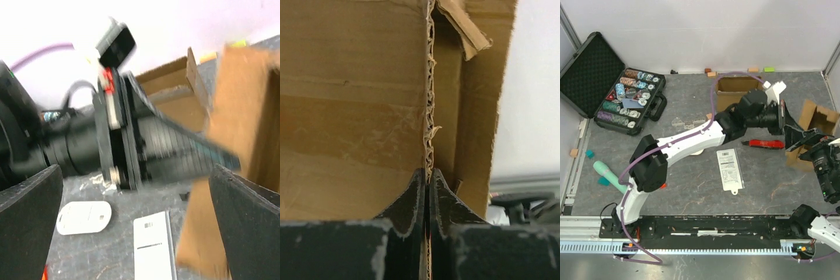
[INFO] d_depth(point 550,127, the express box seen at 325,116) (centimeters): 36.8
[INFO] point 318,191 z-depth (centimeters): 19.3
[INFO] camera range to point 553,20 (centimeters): 39.1
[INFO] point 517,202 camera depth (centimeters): 50.3
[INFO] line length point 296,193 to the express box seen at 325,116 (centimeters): 7.3
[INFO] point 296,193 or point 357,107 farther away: point 296,193
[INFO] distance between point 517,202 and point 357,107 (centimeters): 44.2
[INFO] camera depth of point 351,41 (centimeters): 14.5
